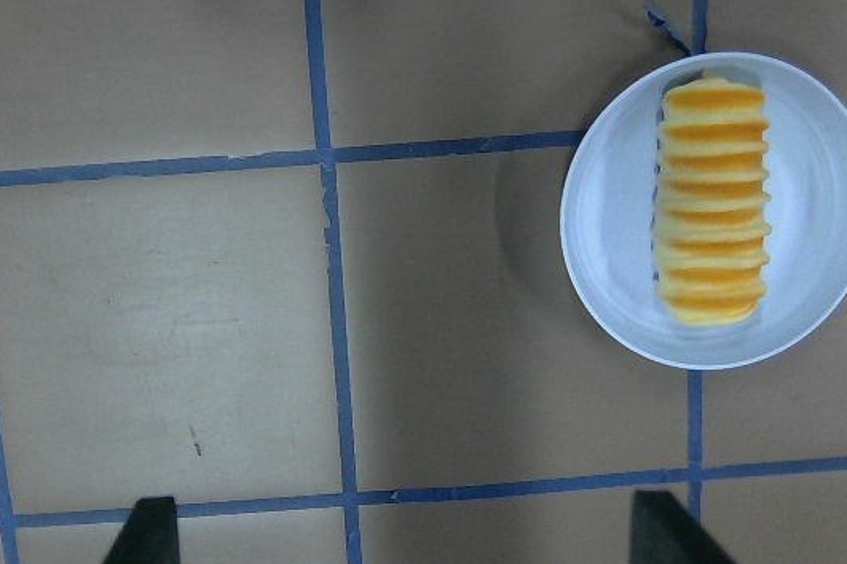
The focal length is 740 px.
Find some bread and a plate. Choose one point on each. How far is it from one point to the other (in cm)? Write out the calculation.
Bread: at (713, 225), depth ≈ 44.5 cm
Plate: at (610, 225), depth ≈ 48.7 cm
Difference in the image plane ≈ 4.7 cm
Depth difference = 48.7 − 44.5 = 4.2 cm
Total distance = √(difference in the image plane² + depth difference²) = √(4.7² + 4.2²) = 6.3 cm
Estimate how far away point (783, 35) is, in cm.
47.2
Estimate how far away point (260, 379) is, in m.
0.503
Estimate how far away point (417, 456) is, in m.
0.512
